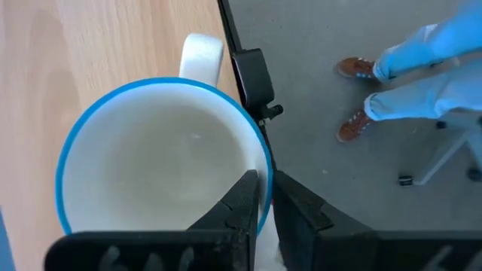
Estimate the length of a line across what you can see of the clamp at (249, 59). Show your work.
Physical size: about 2.6 cm
Endpoints: (233, 66), (263, 55)
Size in pixels = sqrt((263 - 233)^2 + (66 - 55)^2) = 32 px
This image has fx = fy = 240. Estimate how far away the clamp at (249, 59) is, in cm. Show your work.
Depth = focal length * physical size / size in pixels = 240 * 2.6 / 32 = 19.5 cm
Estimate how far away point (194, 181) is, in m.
0.127
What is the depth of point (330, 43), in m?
1.150
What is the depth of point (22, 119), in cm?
18.3
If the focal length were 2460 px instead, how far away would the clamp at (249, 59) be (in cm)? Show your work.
Depth = focal length * physical size / size in pixels = 2460 * 2.6 / 32 = 199.9 cm
